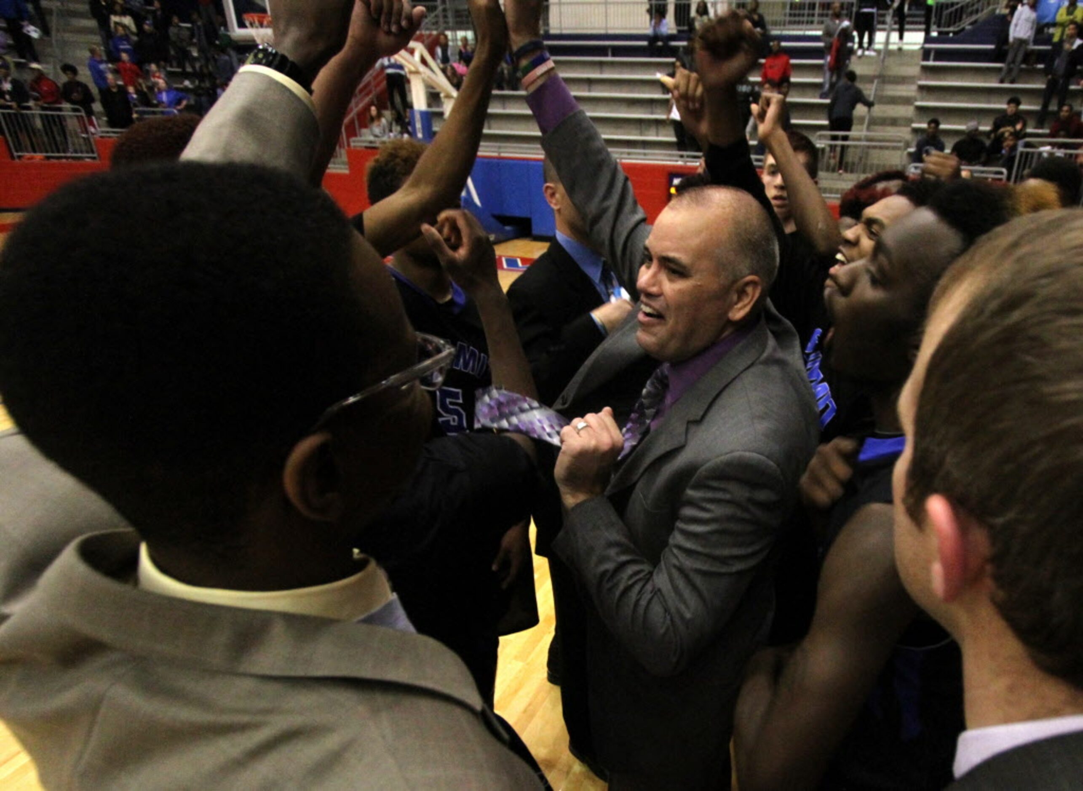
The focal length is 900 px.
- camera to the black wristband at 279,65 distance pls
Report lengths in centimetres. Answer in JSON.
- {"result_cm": 92.6}
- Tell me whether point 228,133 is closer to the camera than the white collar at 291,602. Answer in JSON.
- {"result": false}
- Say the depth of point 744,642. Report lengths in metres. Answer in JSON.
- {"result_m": 1.062}
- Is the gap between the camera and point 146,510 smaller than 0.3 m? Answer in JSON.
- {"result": false}
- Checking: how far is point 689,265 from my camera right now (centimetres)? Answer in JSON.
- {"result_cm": 109.6}
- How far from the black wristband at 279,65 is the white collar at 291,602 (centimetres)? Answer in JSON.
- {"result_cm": 58.3}
